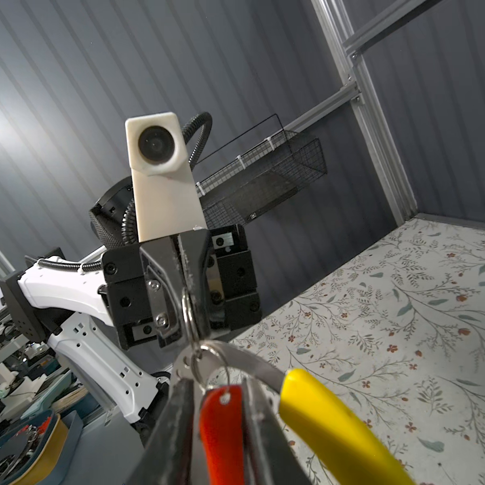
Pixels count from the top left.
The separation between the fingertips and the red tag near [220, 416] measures 1.5 cm.
